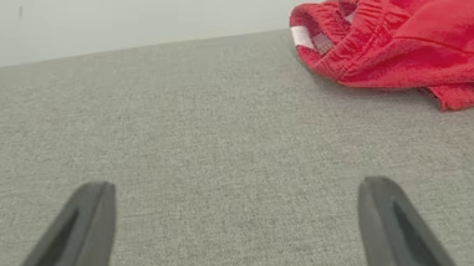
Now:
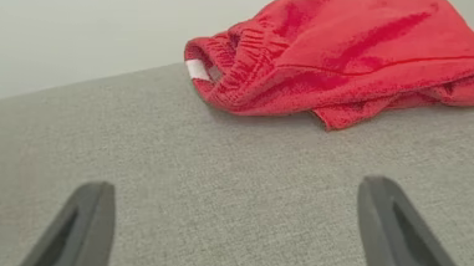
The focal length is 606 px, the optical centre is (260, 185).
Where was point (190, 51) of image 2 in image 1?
[297, 17]
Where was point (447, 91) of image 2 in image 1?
out of view
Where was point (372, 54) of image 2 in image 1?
out of view
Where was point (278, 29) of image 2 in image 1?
out of view
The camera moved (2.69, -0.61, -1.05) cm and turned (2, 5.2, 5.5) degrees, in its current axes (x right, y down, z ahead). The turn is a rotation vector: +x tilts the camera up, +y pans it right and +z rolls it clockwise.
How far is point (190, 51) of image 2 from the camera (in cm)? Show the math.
Same point in image 1: (297, 17)
Lens distortion: small
Without the rotation = (297, 17) rotated by (-2, -5.2, -5.5) degrees = (227, 39)
Disparity in x = 227 - 190 = 37 px
Pixels from centre = 227 - 260 = -33 px
Depth = (focal length * move right - pixels from centre * move ahead) / disparity = (606 * 2.69 - (-33) * (-1.05)) / 37 = (1630.14 - 34.65) / 37 = 1595.49 / 37 = 43.1 cm
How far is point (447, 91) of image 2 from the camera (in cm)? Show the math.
Same point in image 1: out of view, so can't triangulate
Estimated depth ~ 36.5 cm
